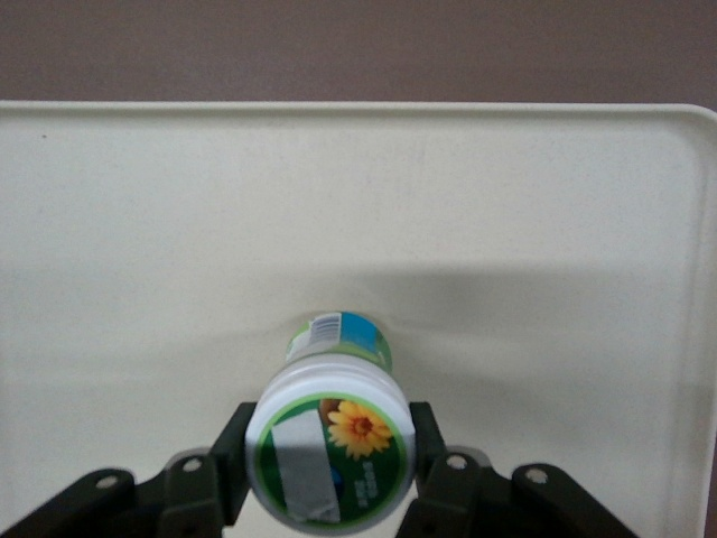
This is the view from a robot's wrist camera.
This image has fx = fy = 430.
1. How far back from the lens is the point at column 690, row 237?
The point at column 690, row 237 sits 8.1 in from the camera.
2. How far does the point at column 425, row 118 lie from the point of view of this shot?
The camera is separated from the point at column 425, row 118 by 7.8 in.
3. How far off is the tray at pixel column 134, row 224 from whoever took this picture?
In camera coordinates, the tray at pixel column 134, row 224 has a depth of 8.0 in.
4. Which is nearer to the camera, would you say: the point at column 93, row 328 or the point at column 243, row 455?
Looking at the point at column 93, row 328 and the point at column 243, row 455, what sits nearer the lens is the point at column 243, row 455.
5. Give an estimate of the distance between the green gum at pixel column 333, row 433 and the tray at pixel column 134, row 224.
distance from the green gum at pixel column 333, row 433 to the tray at pixel column 134, row 224 is roughly 5.7 in
